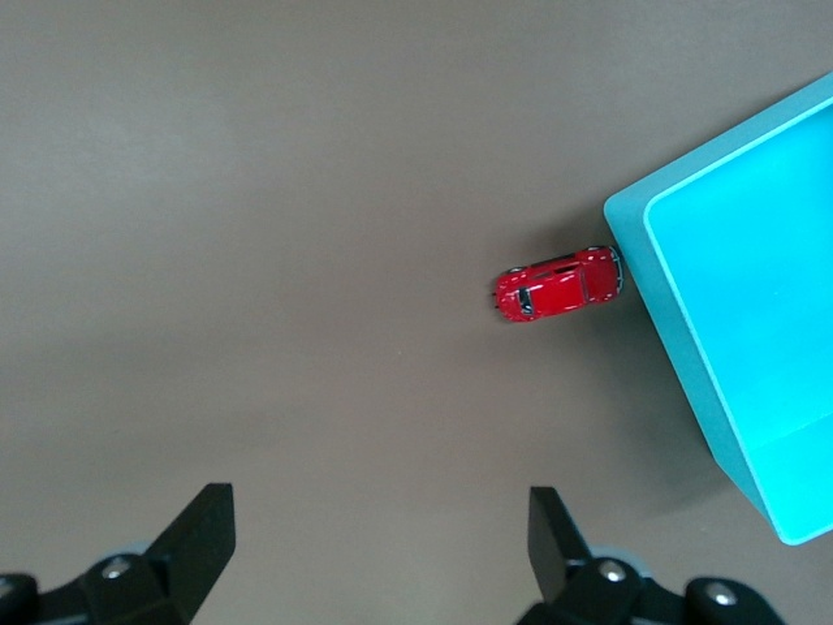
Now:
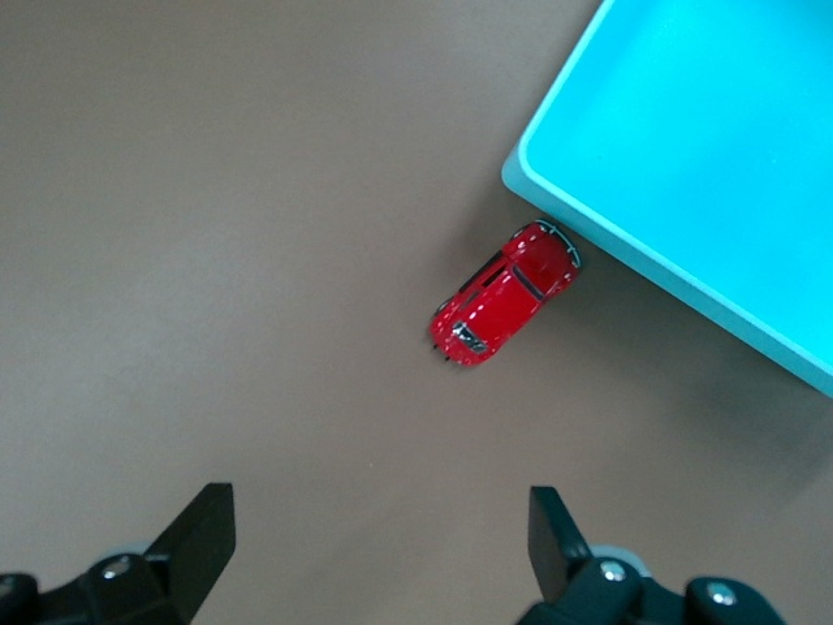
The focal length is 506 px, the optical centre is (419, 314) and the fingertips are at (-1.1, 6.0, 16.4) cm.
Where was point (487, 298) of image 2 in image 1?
[550, 282]
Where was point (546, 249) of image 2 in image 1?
[605, 269]
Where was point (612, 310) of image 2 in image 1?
[620, 334]
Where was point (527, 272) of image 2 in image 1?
[587, 279]
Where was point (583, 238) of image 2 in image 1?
[631, 276]
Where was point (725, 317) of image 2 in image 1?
[694, 375]
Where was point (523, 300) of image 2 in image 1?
[574, 295]
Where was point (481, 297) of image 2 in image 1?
[547, 279]
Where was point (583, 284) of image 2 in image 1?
[612, 306]
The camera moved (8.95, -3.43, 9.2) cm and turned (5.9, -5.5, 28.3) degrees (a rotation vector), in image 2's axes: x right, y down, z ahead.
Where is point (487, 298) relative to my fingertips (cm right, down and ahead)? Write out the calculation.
Match in image 1: (550, 282)
Lens distortion: small
With the camera's turn undone = (550, 282) rotated by (-5.9, 5.5, -28.3) degrees = (581, 261)
Shift in x = 581 - 487 = 94 px
Pixels from centre = 581 - 419 = 162 px
Depth = (focal length * move right - pixels from centre * move ahead) / shift = (506 * 8.95 - 162 * 9.2) / 94 = (4528.7 - 1490.4) / 94 = 3038.3 / 94 = 32.3 cm
Right of the camera = (x - centre x) * depth / focal length = (487 - 419) * 32.3 / 506 = 4.3 cm
Down from the camera = (y - centre y) * depth / focal length = (298 - 314) * 32.3 / 506 = -1.0 cm
Offset = (right, down, depth) - fingertips = (4.3, -1.0, 32.3) - (-1.1, 6.0, 16.4) = (5.4, -7.0, 15.9) cm
Is that point where the fingertips would close? no
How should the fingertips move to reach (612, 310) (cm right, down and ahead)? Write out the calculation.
Match in image 1: (620, 334)
Lens distortion: small
With the camera's turn undone = (620, 334) rotated by (-5.9, 5.5, -28.3) degrees = (674, 272)
Shift in x = 674 - 612 = 62 px
Pixels from centre = 674 - 419 = 255 px
Depth = (focal length * move right - pixels from centre * move ahead) / shift = (506 * 8.95 - 255 * 9.2) / 62 = (4528.7 - 2346) / 62 = 2182.7 / 62 = 35.2 cm
Right of the camera = (x - centre x) * depth / focal length = (612 - 419) * 35.2 / 506 = 13.4 cm
Down from the camera = (y - centre y) * depth / focal length = (310 - 314) * 35.2 / 506 = -0.3 cm
Offset = (right, down, depth) - fingertips = (13.4, -0.3, 35.2) - (-1.1, 6.0, 16.4) = (14.5, -6.3, 18.8) cm
Is that point where the fingertips would close? no
